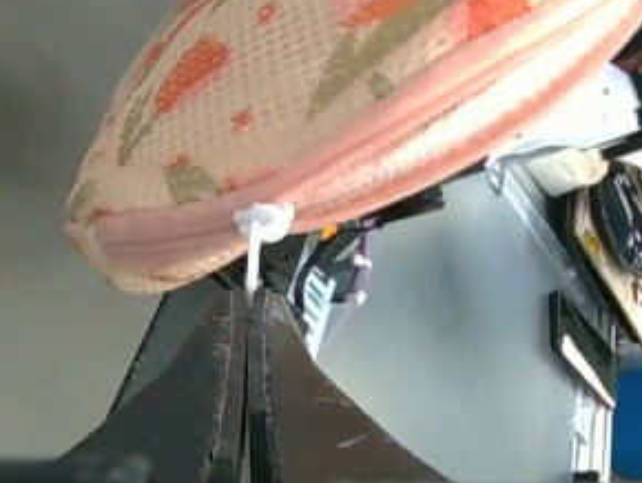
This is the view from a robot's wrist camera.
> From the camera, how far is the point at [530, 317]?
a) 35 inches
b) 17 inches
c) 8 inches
a)
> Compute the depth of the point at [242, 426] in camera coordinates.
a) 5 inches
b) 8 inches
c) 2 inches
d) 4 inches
d)
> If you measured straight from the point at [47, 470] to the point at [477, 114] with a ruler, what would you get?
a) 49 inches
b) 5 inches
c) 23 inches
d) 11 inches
b)
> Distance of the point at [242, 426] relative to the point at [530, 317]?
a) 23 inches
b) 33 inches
b)
